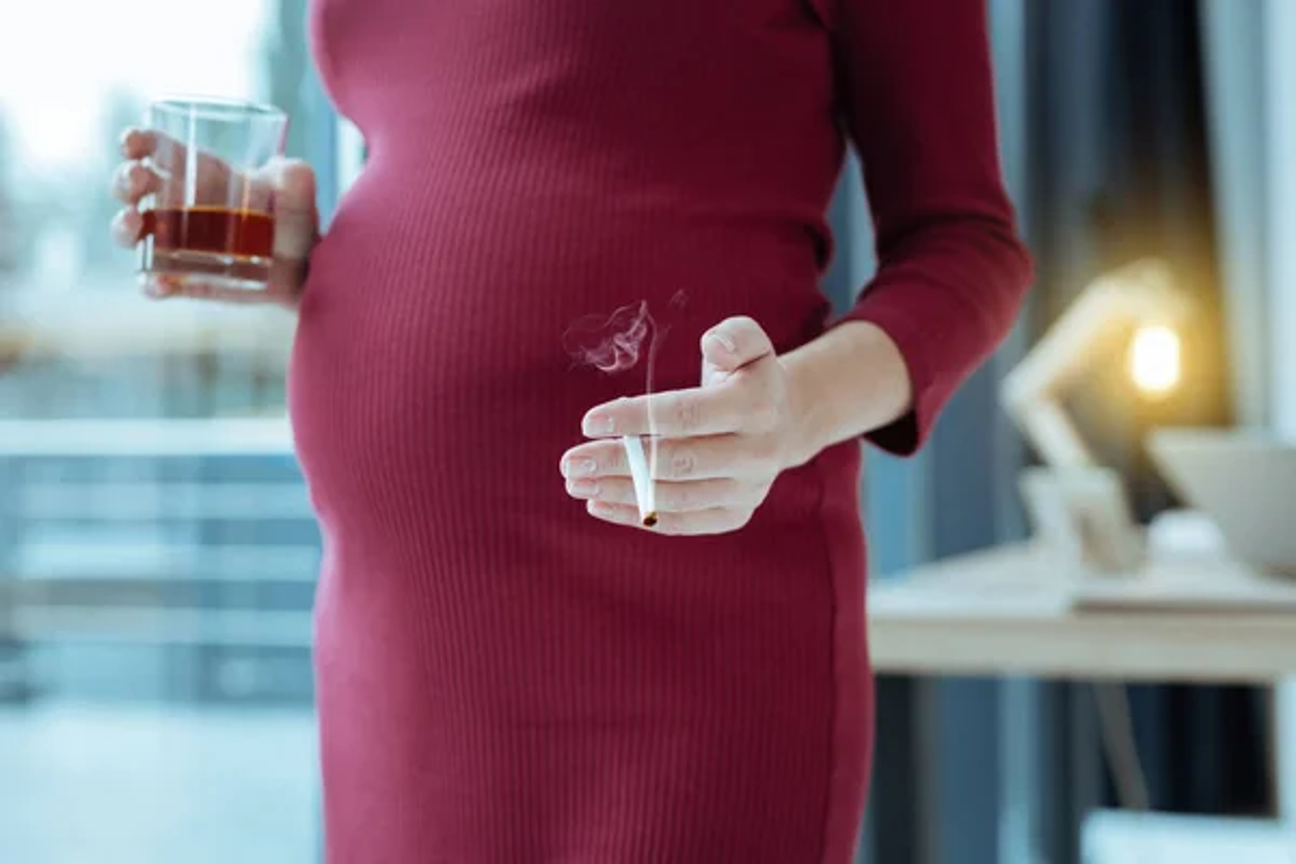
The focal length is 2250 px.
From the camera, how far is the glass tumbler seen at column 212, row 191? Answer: Estimated at 1.34 m.
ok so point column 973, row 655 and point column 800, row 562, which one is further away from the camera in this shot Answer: Point column 973, row 655 is the more distant one.
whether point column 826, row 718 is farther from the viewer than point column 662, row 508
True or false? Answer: True
